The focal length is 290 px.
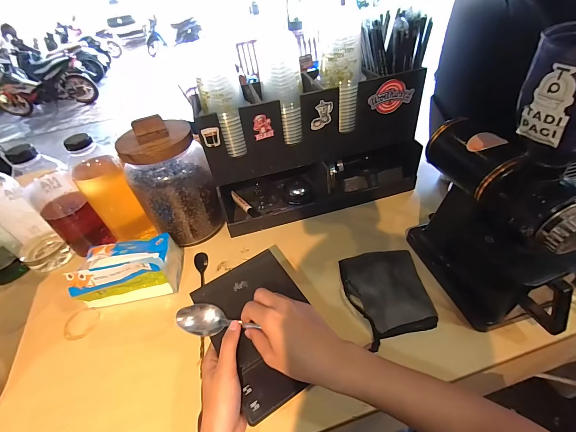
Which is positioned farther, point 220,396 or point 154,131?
point 154,131

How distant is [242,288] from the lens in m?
0.40

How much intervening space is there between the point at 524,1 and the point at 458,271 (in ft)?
1.19

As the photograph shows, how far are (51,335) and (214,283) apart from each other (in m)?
0.30

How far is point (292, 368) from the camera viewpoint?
0.29m

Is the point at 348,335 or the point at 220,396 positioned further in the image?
the point at 348,335

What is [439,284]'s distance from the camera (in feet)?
1.51

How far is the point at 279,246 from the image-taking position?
556mm

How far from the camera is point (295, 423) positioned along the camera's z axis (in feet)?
1.15

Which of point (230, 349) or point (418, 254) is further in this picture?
point (418, 254)

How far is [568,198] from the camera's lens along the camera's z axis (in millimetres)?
297

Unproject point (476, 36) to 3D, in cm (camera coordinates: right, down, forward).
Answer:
(28.8, -27.4, 44.2)

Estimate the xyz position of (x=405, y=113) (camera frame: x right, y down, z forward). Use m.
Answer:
(0.222, -0.193, 0.544)

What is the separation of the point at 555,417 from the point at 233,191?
148.8cm

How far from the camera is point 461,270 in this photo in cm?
43.2

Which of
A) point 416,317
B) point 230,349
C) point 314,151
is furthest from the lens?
point 314,151

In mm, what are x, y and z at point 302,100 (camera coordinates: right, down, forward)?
(24, -192, 479)

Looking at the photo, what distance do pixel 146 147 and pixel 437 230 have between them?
1.603 ft

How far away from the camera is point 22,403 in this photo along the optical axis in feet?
1.32

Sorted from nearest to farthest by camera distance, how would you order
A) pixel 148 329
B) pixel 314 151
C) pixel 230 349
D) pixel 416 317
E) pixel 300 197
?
pixel 230 349
pixel 416 317
pixel 148 329
pixel 314 151
pixel 300 197

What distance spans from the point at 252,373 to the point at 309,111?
40.2 centimetres

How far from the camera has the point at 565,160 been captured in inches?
11.55

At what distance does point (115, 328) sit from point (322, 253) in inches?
14.45
